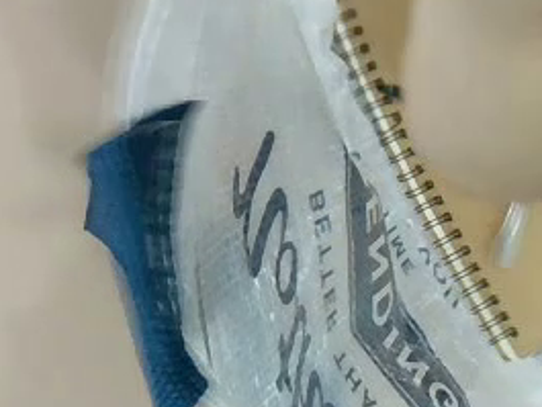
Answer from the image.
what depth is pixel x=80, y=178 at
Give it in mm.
358 millimetres
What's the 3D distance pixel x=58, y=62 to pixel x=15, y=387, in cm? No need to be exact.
17 centimetres
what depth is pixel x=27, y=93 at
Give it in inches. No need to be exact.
14 inches
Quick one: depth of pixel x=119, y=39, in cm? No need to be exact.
35 centimetres
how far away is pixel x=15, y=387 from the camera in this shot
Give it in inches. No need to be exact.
14 inches
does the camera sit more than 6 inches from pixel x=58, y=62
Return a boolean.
true
